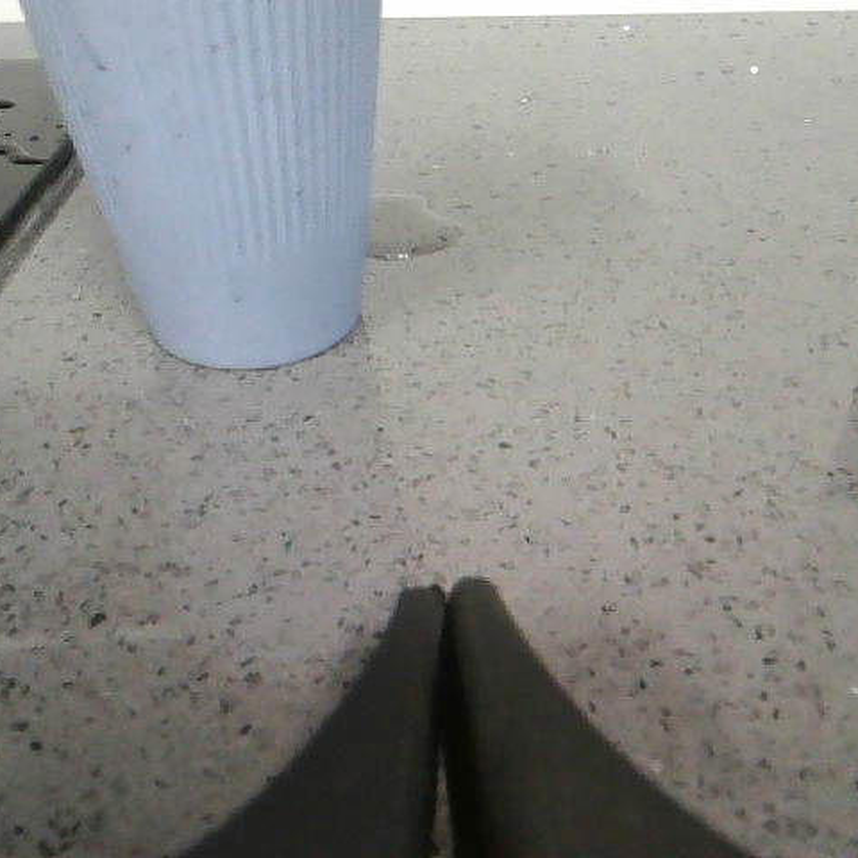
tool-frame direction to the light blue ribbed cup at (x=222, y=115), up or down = up
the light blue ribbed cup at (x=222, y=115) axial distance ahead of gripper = 87 mm
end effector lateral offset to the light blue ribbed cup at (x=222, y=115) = 45 mm to the left
